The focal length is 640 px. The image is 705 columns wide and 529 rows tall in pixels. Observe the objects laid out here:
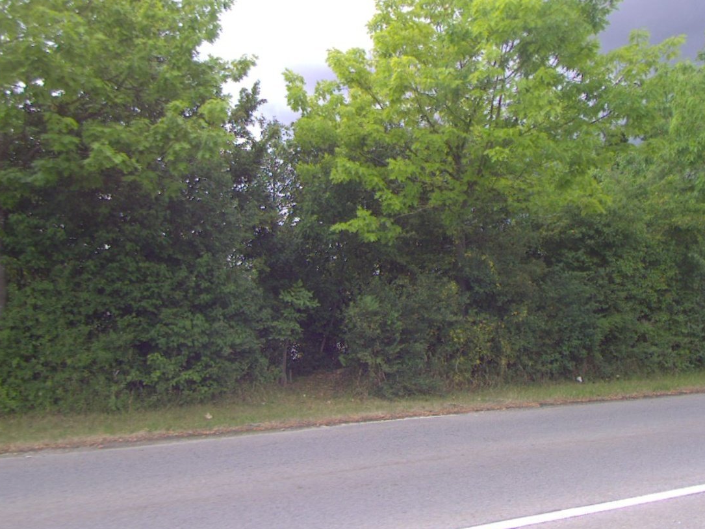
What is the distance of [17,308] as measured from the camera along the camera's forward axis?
855 centimetres

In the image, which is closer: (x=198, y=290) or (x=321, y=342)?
(x=198, y=290)

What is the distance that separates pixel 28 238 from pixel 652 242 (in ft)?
43.9

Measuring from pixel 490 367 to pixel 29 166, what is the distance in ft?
29.5

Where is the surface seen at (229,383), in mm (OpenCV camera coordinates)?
(-2001, 1859, 10201)

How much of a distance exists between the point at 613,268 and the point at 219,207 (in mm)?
8974

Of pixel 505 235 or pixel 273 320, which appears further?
pixel 505 235

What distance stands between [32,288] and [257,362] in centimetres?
398

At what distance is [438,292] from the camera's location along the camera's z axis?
1197cm

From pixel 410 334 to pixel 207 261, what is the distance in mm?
3853

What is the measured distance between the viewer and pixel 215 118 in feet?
25.1

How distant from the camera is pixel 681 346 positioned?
1641 cm

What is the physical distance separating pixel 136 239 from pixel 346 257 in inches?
284

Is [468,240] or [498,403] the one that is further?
[468,240]

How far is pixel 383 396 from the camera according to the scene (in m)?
9.56

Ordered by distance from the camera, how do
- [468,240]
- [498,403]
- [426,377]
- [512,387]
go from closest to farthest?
[498,403] → [512,387] → [426,377] → [468,240]

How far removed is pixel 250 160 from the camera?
12919 millimetres

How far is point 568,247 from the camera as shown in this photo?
49.0ft

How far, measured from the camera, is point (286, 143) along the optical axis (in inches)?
588

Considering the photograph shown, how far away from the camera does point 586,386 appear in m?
11.5

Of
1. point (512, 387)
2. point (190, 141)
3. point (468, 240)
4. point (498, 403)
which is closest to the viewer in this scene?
point (190, 141)

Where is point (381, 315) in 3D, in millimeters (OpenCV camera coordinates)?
(488, 895, 11681)

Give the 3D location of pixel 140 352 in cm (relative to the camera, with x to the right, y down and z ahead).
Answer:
(-327, 131, 952)
